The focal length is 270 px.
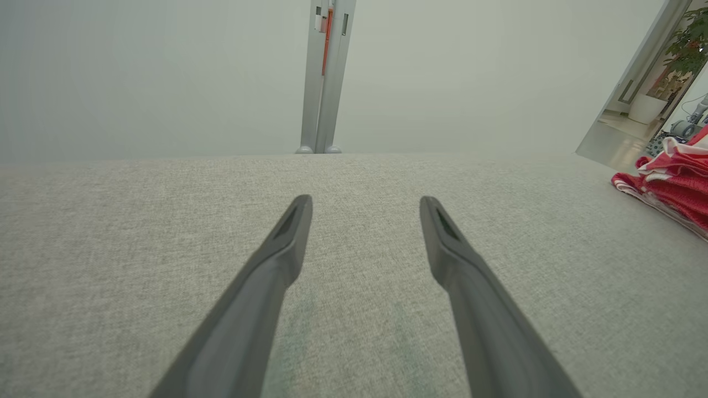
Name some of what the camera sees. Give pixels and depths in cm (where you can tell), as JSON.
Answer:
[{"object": "grey post", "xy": [331, 71], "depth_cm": 52.9}, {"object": "garment", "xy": [671, 185]}]

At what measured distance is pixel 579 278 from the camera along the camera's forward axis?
0.590ft

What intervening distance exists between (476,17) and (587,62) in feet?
1.503

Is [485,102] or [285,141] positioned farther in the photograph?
[485,102]

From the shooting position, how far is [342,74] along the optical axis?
0.539 meters

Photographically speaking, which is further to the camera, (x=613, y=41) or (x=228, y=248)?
(x=613, y=41)

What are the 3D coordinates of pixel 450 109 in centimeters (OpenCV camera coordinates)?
(24.4, -20.3, 68.1)

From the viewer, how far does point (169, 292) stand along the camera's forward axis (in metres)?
0.122

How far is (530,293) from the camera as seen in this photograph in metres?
0.160

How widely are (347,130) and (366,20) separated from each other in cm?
21.7

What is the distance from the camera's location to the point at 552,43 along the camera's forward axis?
2.239 ft

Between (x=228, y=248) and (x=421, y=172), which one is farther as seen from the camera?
(x=421, y=172)

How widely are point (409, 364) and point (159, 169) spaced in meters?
0.228

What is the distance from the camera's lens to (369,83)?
569mm

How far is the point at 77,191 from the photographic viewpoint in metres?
0.172

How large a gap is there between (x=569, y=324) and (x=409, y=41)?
55.4 cm

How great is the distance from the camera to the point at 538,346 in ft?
0.179

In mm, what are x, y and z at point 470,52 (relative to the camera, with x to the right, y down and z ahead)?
(269, -314, 613)
